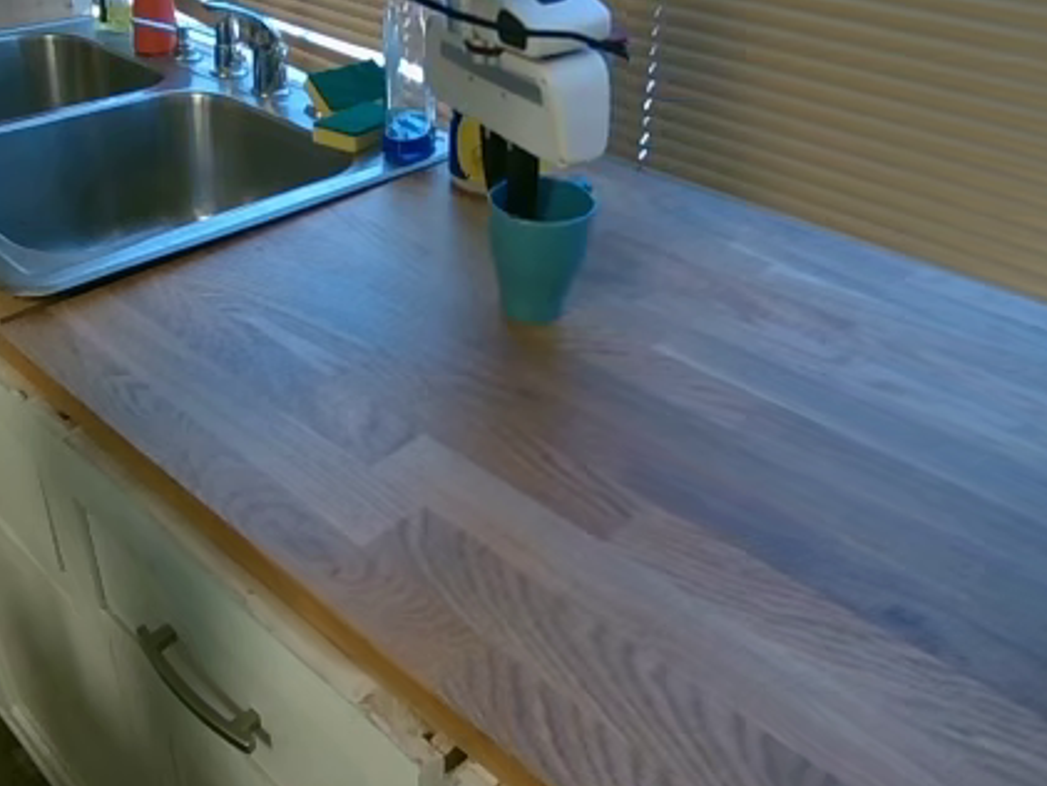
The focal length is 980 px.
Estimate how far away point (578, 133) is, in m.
0.650
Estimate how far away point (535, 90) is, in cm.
66.8
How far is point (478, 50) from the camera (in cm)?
69.0
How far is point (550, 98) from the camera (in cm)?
63.9
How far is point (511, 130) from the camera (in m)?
0.710
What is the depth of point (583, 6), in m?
0.639
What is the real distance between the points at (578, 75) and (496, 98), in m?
0.092
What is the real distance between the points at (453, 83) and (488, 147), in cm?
5.8
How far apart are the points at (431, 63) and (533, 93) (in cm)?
14.6
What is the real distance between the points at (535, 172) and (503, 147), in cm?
3.1
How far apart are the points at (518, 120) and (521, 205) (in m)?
0.083
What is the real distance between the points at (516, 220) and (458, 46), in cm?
14.0
